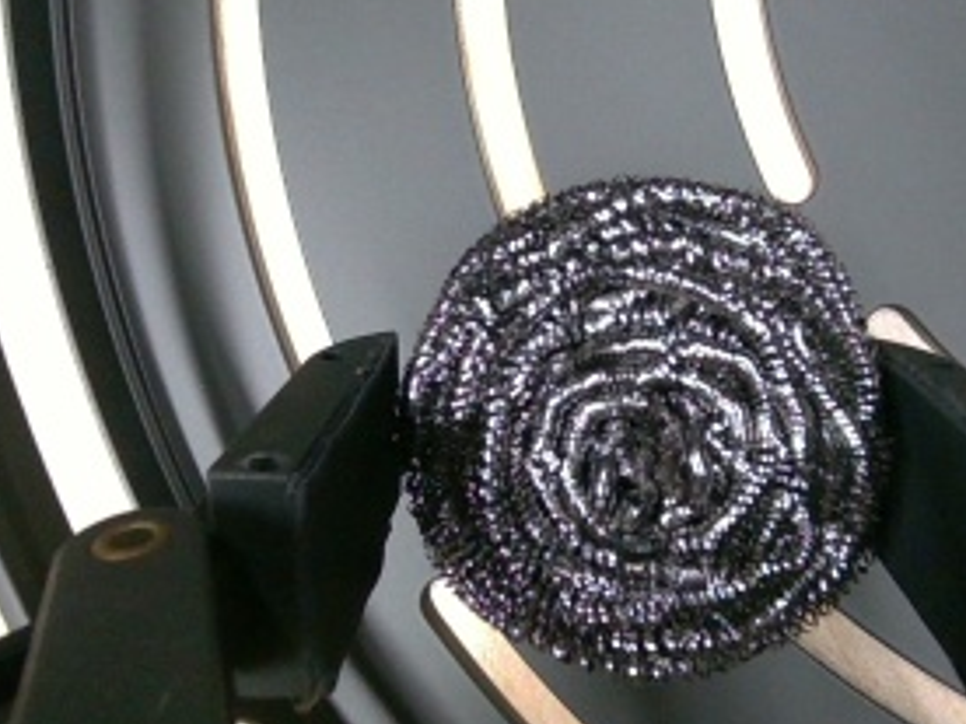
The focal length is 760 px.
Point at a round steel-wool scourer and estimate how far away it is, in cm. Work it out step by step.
Pixel: (645, 477)
Opposite edges: (645, 180), (645, 676)
Span in the image = 676 − 180 = 496 px
Physical span ≈ 4.8 cm
Depth = focal length × physical span ÷ span in the image = 760 × 4.8 ÷ 496 = 7.4 cm
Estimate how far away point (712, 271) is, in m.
0.071
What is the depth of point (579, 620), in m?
0.072
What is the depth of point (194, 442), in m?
0.124
